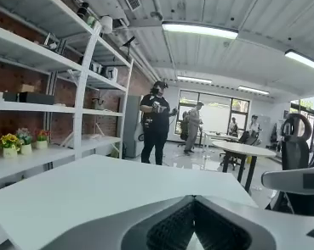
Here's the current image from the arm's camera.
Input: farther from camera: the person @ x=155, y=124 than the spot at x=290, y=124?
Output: Yes
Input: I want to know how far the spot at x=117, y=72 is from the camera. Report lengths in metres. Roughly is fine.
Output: Its depth is about 2.0 metres.
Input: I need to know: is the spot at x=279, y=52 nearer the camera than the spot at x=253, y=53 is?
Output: Yes
